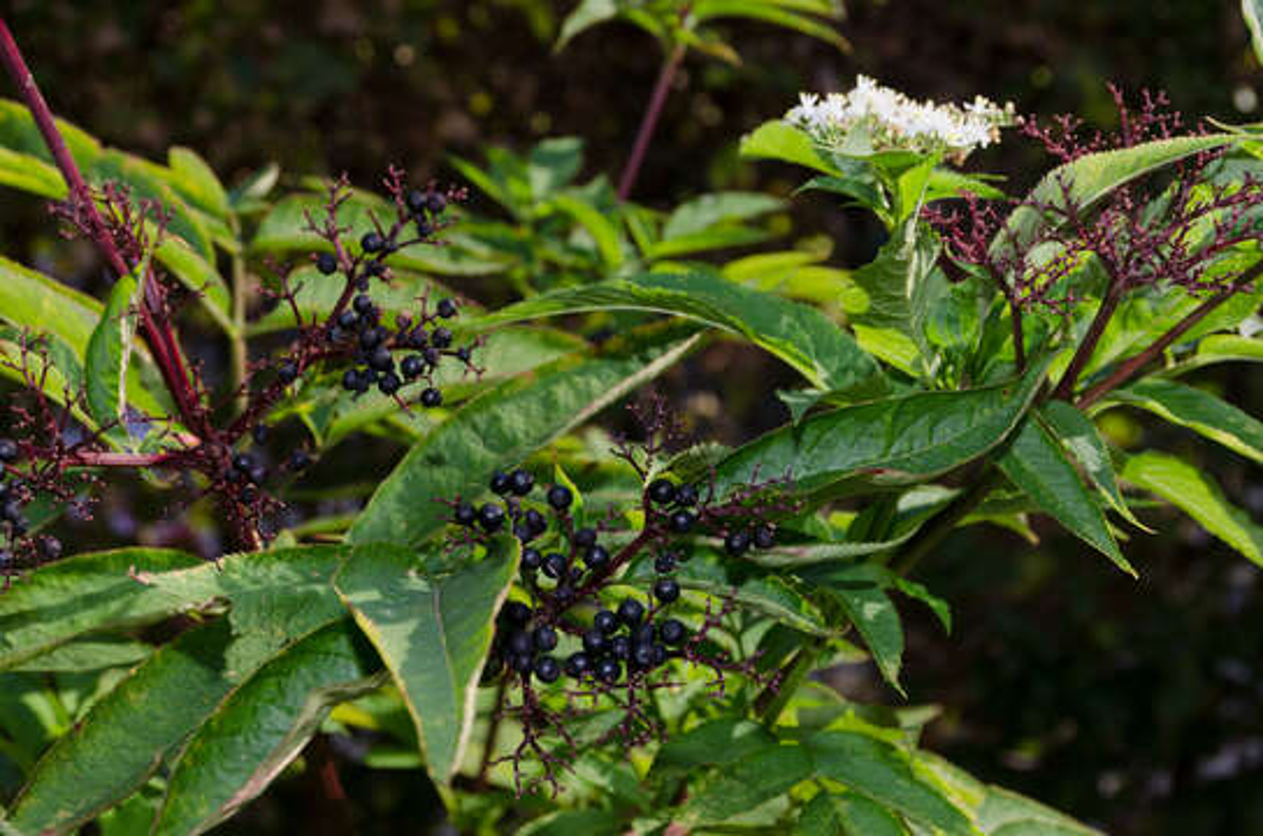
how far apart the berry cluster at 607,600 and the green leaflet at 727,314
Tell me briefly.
Best guess: 7.3 centimeters.
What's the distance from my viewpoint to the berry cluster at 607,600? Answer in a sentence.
I'd estimate 42.8 centimeters.
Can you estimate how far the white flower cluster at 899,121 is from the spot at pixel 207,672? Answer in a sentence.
My estimate is 19.4 centimeters.
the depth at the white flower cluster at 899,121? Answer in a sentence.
Its depth is about 41.5 centimeters.
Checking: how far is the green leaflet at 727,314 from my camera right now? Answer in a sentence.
I'd say 41.0 centimeters.
